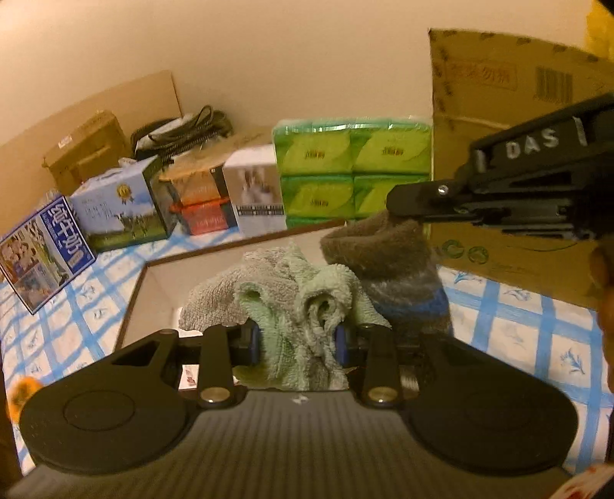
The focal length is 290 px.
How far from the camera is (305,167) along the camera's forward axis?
478 mm

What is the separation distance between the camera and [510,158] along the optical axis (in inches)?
3.16

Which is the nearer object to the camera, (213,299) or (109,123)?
(213,299)

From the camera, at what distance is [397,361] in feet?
0.243

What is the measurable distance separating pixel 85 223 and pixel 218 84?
0.993m

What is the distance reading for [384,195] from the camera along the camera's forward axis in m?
0.464

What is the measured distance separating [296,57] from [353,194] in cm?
81.9

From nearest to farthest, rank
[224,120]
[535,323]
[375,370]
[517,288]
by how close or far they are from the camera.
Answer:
[375,370]
[535,323]
[517,288]
[224,120]

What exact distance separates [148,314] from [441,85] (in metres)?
0.542

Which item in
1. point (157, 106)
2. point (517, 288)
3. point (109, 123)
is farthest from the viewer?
point (157, 106)

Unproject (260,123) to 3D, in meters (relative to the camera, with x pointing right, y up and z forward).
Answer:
(-0.187, 0.569, 1.265)

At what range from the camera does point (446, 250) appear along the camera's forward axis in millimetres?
460

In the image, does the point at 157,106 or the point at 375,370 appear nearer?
the point at 375,370

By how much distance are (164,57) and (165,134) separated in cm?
69.6

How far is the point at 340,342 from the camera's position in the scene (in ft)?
0.337

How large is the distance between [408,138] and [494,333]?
1.076 feet

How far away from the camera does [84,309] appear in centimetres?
51.5

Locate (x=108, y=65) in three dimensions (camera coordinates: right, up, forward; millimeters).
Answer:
(-1060, 984, 1085)

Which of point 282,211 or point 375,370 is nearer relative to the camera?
point 375,370

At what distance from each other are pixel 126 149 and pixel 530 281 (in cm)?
155.4

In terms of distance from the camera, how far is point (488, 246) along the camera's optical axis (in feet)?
1.306

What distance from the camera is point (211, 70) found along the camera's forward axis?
123.1cm

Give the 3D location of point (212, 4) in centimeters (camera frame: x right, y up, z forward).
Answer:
(-42.3, 116.0, 97.9)
